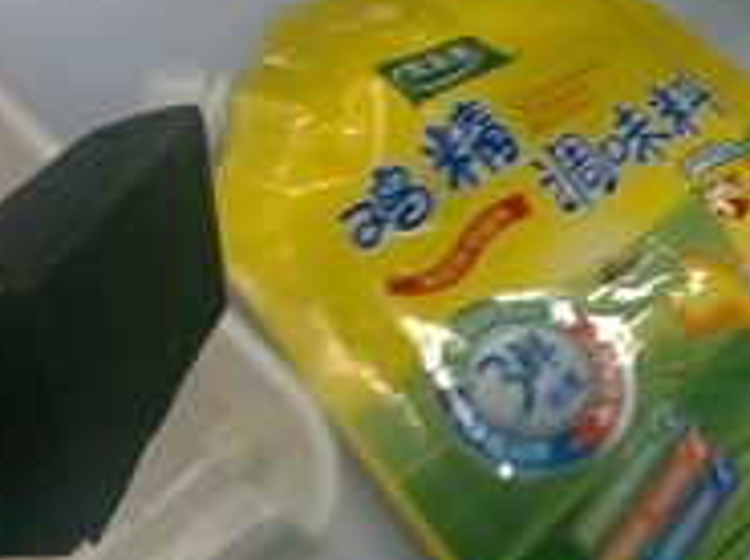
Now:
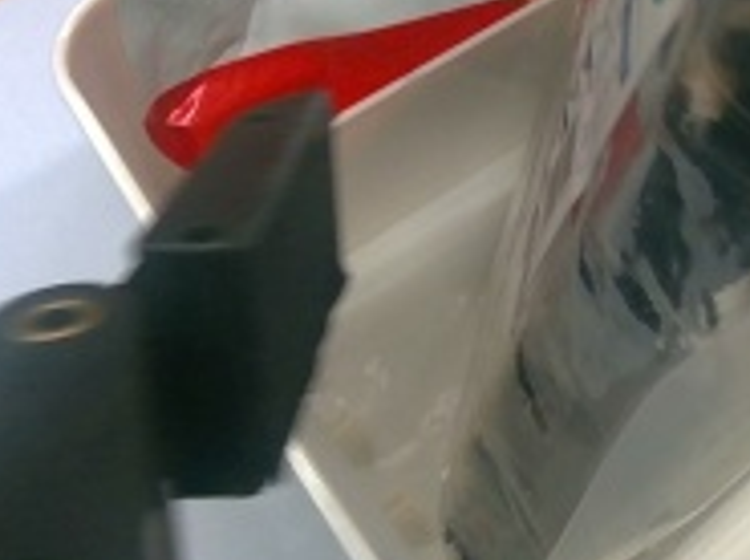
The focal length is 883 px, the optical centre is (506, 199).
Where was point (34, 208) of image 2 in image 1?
out of view
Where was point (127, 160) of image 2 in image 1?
out of view
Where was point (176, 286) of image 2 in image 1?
on the gripper
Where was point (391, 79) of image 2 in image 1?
out of view
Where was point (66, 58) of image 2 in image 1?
out of view
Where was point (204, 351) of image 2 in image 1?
on the gripper
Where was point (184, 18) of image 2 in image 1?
out of view
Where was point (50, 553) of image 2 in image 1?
on the gripper
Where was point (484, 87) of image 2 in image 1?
out of view
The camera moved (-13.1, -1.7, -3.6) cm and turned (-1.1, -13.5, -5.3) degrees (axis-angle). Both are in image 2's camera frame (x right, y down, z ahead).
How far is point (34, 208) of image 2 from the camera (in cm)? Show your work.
Match in image 1: out of view, so can't triangulate
Depth by eye ~ 28.2 cm
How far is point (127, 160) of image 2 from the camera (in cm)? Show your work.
Match in image 1: out of view, so can't triangulate
Depth by eye ~ 18.1 cm
